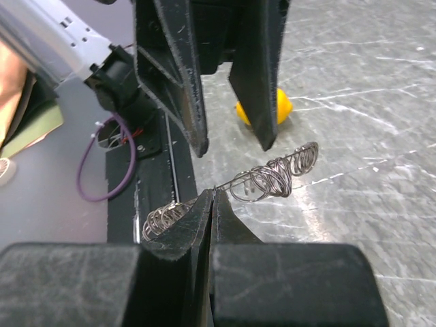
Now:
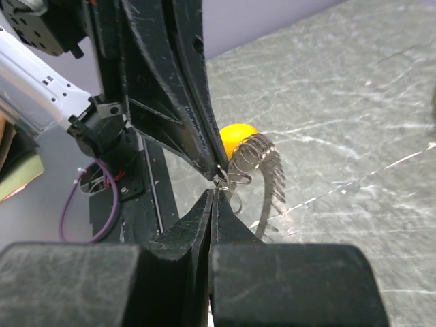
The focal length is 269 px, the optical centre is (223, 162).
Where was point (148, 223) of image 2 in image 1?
[163, 183]
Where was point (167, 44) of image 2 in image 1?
moved
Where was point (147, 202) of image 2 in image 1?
[163, 162]
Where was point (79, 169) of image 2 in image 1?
[97, 123]
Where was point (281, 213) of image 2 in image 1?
[303, 186]
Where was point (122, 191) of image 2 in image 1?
[138, 148]
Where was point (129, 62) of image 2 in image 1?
moved
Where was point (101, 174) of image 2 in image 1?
[119, 129]
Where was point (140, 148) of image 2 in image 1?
[159, 106]
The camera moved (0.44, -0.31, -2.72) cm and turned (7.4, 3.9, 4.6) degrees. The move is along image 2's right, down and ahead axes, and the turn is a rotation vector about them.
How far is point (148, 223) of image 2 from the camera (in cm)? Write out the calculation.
Match in image 1: (163, 183)
Lens distortion: small
Corrected for the turn = (163, 183) rotated by (-7.4, -3.9, -4.6) degrees = (145, 225)
Shift in x = 145 - 148 = -3 px, too small to triangulate
Depth ~ 46.1 cm
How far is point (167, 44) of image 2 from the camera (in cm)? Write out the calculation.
Match in image 1: it moved, so can't triangulate
Depth ~ 15.3 cm
